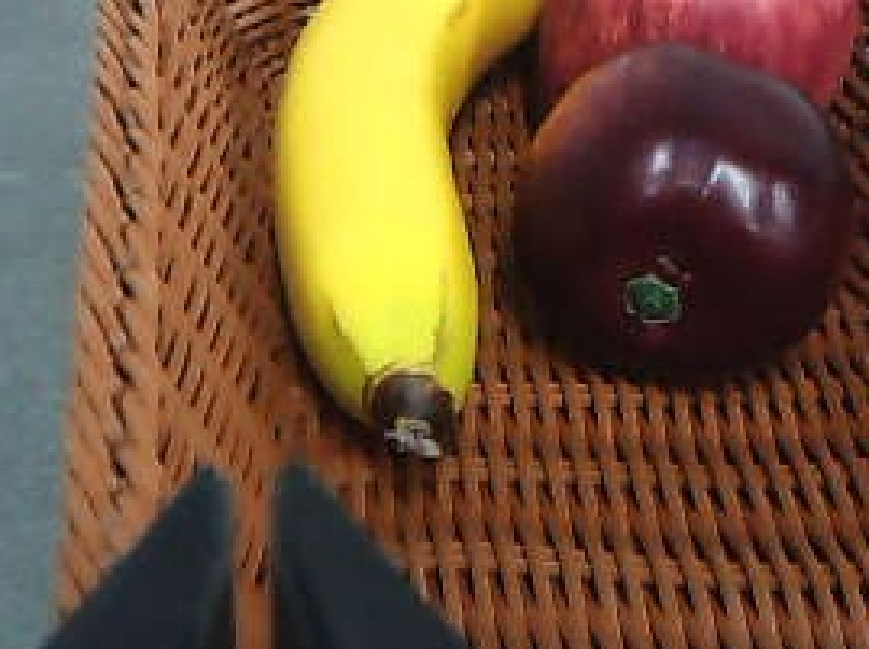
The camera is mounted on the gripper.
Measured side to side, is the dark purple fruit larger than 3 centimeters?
yes
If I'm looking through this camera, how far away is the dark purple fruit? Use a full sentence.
The camera sees the dark purple fruit at a depth of 26.9 centimeters.
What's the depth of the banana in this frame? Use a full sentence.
The z-distance from the camera to the banana is 27.4 centimeters.
